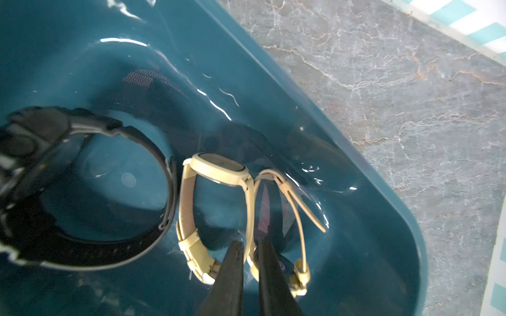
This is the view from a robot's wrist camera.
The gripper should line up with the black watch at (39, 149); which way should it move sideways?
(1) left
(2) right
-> 1
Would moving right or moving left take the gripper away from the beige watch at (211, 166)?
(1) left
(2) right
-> 2
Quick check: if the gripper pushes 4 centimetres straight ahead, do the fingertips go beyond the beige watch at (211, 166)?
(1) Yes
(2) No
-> 1
